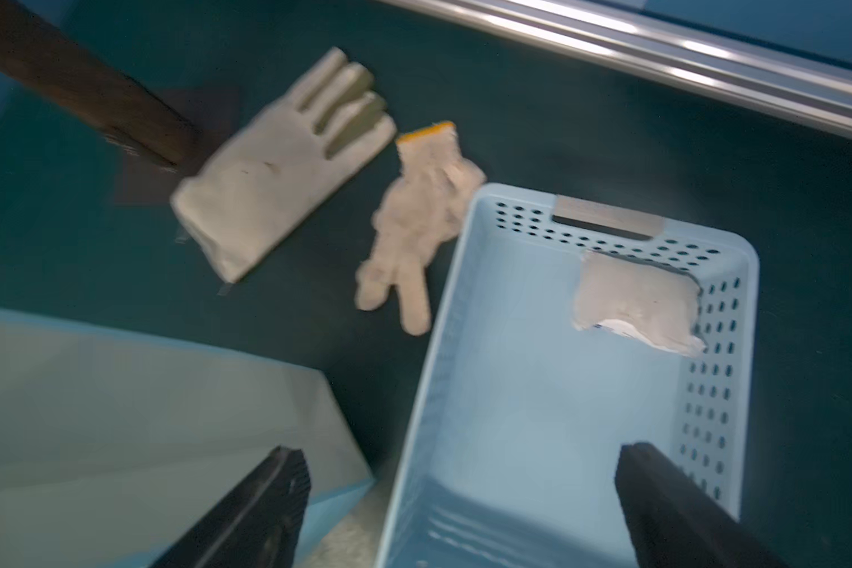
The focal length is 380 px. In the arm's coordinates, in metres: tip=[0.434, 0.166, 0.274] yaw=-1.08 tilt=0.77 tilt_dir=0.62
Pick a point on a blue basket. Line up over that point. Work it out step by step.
Blue basket: at (723, 314)
Going straight down, the gripper lands at: (491, 405)
Offset right in the image ≈ 0.183 m
Offset up in the image ≈ 0.068 m
Image right, in the arm's axes = (cos(yaw), sin(yaw)) = (cos(-1.08), sin(-1.08)) = (0.471, -0.882)
Image up, in the arm's axes = (-sin(yaw), cos(yaw)) = (0.882, 0.471)
Move = offset right × image right + offset up × image up = 0.183 × (0.471, -0.882) + 0.068 × (0.882, 0.471) = (0.146, -0.129) m
New position = tip + move = (0.434, 0.166) + (0.146, -0.129) = (0.580, 0.037) m
Distance to move = √(0.146² + (-0.129)²) = 0.195 m
Lined up before moving (within 0.02 m)? 0.195 ≥ 0.02, so no
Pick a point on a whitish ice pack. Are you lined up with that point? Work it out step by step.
Whitish ice pack: at (634, 308)
Going straight down, the gripper lands at: (491, 405)
Offset right in the image ≈ 0.125 m
Offset up in the image ≈ 0.077 m
Image right, in the arm's axes = (cos(yaw), sin(yaw)) = (cos(-1.08), sin(-1.08)) = (0.471, -0.882)
Image up, in the arm's axes = (-sin(yaw), cos(yaw)) = (0.882, 0.471)
Move = offset right × image right + offset up × image up = 0.125 × (0.471, -0.882) + 0.077 × (0.882, 0.471) = (0.127, -0.074) m
New position = tip + move = (0.434, 0.166) + (0.127, -0.074) = (0.561, 0.092) m
Distance to move = √(0.127² + (-0.074)²) = 0.147 m
Lined up (within 0.02 m)? 0.147 ≥ 0.02, so no
